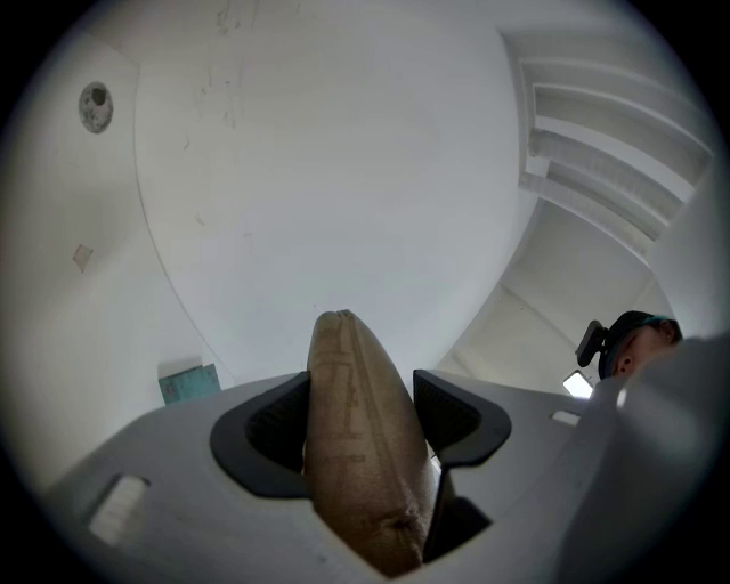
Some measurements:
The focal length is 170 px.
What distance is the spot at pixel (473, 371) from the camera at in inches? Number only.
95.2
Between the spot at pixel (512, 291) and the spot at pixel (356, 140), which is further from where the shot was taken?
spot at pixel (512, 291)
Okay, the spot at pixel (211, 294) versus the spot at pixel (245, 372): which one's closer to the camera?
spot at pixel (211, 294)
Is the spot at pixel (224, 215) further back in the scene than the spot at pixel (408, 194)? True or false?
false
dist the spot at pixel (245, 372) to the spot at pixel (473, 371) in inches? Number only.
123.9
